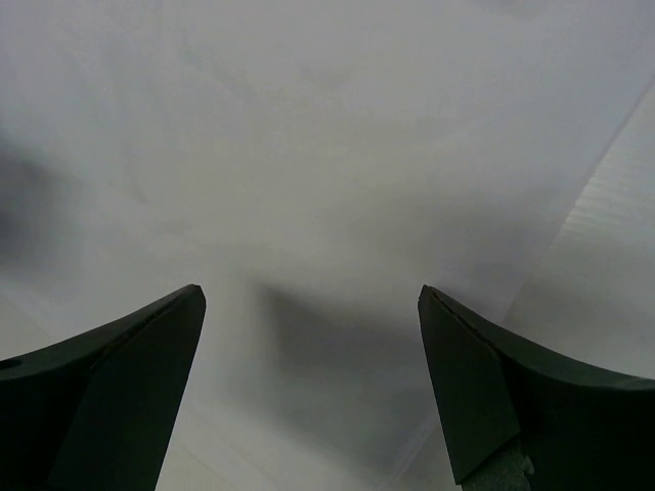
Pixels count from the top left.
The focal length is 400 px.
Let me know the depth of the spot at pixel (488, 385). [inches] 3.5
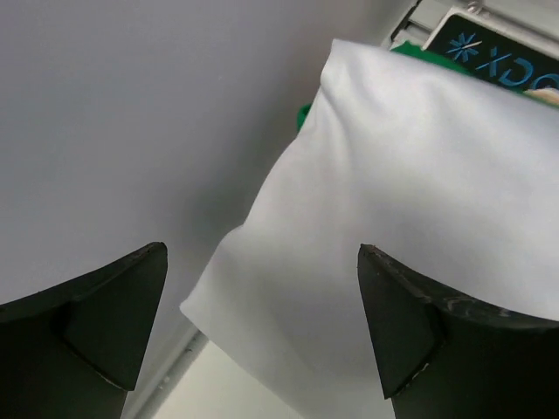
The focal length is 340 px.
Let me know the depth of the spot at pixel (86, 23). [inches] 4.6
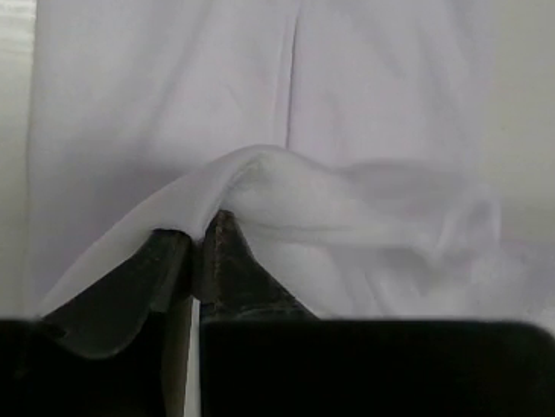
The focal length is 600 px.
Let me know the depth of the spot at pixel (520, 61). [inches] 12.6
